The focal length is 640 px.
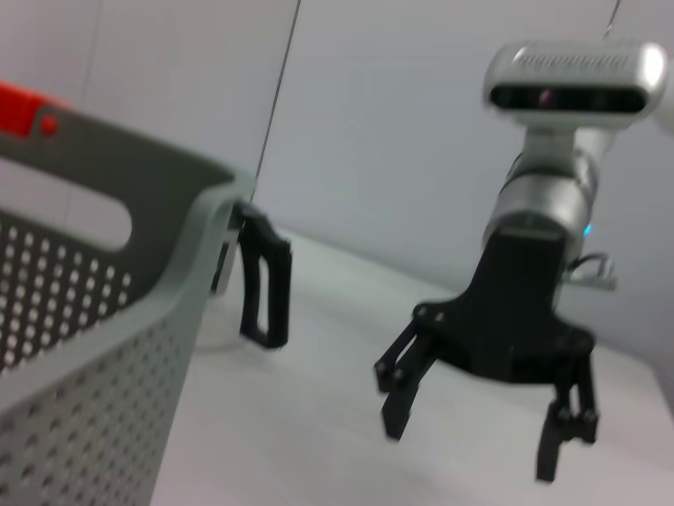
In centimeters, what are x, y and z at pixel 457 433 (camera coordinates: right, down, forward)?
(10.1, 14.0, 51.0)

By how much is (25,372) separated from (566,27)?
779mm

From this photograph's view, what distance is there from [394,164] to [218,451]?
0.551 meters

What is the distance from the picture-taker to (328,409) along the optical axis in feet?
1.606

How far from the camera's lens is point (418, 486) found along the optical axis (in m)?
0.430

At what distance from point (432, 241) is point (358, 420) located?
0.442 meters

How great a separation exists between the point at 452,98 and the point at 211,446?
1.910 feet

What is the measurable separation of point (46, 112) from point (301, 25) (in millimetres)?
591

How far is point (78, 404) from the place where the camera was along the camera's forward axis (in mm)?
195

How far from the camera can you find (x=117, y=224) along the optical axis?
659 mm

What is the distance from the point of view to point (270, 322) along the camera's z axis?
1.660 ft

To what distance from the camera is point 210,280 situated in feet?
0.921

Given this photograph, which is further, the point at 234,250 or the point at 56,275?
the point at 234,250

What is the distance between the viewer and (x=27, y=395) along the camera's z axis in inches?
6.11

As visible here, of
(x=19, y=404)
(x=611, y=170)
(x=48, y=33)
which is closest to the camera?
(x=19, y=404)

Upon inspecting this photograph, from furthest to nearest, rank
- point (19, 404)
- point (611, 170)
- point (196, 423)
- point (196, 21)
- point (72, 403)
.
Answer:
point (611, 170)
point (196, 21)
point (196, 423)
point (72, 403)
point (19, 404)

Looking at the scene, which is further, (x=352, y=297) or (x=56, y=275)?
(x=352, y=297)

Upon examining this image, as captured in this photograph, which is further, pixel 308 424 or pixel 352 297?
pixel 352 297

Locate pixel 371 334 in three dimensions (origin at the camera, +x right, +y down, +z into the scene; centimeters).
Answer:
(4.1, 7.8, 64.5)

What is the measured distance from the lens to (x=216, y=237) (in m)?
0.256

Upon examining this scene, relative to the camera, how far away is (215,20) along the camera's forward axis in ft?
2.314

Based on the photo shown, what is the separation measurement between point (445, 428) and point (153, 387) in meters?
0.317

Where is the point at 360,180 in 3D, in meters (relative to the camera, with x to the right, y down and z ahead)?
(0.042, -0.106, 0.889)
